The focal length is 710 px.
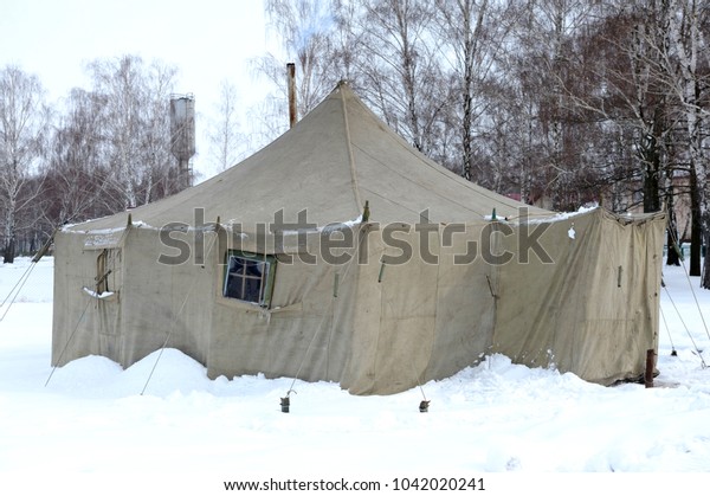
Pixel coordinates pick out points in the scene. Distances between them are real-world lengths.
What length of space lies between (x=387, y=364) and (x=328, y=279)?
94 cm

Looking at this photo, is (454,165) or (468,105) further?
(454,165)

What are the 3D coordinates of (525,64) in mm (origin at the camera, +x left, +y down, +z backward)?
(-4307, -4620, -17969)

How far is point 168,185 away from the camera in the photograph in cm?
2656

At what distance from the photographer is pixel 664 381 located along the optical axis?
24.1ft

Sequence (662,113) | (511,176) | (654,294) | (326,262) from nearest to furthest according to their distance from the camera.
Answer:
(326,262) → (654,294) → (662,113) → (511,176)

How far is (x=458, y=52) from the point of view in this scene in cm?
1761

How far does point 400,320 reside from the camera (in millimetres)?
6645

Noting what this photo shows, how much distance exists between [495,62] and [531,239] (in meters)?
11.8

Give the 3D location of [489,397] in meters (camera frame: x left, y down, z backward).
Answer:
(-1.18, 1.31, -6.28)

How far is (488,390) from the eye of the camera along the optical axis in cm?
654

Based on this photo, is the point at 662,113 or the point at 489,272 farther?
the point at 662,113

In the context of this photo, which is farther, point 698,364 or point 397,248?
point 698,364

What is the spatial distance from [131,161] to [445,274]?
744 inches

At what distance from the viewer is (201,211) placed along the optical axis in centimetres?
762

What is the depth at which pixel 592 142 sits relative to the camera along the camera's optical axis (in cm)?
1733

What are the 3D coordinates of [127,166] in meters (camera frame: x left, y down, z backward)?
(7.39, -2.65, -23.16)

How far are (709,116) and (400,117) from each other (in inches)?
293

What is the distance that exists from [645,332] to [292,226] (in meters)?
3.98

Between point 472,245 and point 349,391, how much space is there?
2.01 meters

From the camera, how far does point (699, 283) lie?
55.8 ft

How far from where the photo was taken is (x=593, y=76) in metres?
16.2

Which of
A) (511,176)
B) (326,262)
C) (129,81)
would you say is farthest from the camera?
(129,81)
